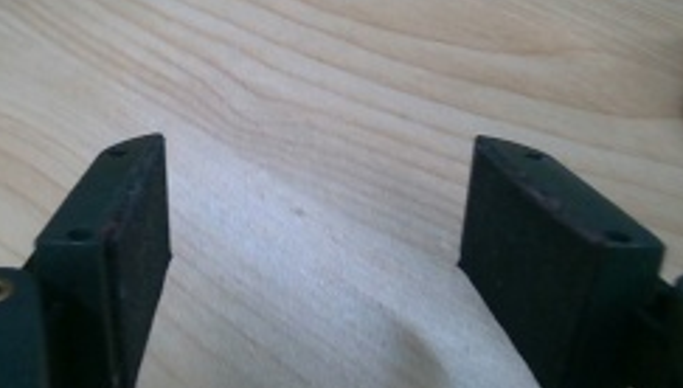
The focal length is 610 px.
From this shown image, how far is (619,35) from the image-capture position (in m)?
0.180

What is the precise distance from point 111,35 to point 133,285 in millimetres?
110

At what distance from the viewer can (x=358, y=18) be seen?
176 mm

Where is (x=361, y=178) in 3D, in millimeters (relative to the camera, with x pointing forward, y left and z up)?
(144, -4, 4)

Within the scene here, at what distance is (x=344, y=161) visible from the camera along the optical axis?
0.146 metres

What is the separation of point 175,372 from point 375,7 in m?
0.117

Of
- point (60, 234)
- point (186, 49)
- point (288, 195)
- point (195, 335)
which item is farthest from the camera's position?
point (186, 49)

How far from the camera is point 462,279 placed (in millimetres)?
132

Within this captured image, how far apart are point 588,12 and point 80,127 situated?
147 mm

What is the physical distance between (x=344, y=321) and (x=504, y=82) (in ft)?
0.265

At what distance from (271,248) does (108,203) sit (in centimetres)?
5.8

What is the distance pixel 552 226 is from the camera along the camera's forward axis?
76mm

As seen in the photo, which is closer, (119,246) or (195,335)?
(119,246)

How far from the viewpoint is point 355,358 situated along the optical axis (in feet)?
0.394

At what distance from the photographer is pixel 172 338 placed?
11.8 centimetres

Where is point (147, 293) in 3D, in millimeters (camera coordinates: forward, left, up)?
(85, 28, -14)

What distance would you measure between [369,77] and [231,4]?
0.048 meters

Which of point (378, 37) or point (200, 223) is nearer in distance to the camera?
point (200, 223)

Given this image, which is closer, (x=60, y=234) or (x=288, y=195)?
(x=60, y=234)

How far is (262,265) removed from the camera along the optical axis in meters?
0.129

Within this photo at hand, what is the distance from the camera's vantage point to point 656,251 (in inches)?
2.70

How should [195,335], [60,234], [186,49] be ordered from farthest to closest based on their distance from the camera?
1. [186,49]
2. [195,335]
3. [60,234]

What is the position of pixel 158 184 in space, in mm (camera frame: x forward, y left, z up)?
(93, 29, 2)
